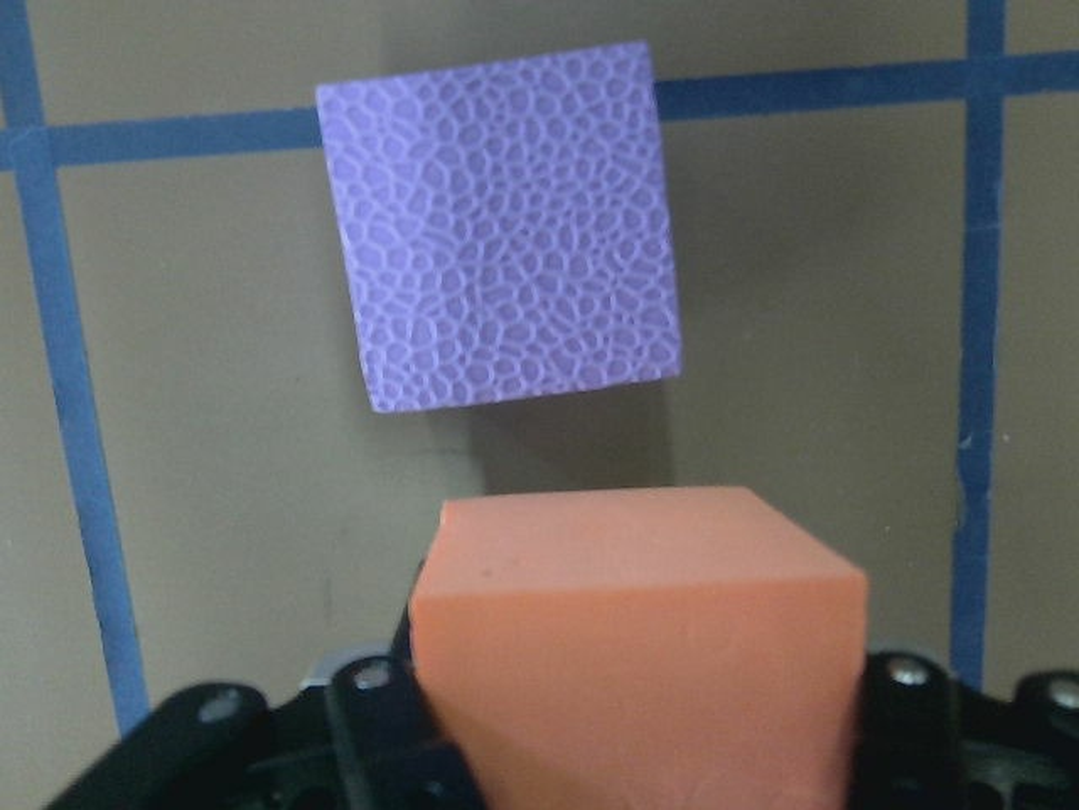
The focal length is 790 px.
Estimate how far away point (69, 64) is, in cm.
19.1
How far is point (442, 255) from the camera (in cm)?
13.9
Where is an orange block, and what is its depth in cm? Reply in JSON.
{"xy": [636, 650], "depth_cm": 10.5}
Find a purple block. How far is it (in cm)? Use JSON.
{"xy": [503, 228], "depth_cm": 13.8}
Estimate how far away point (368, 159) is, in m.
0.135
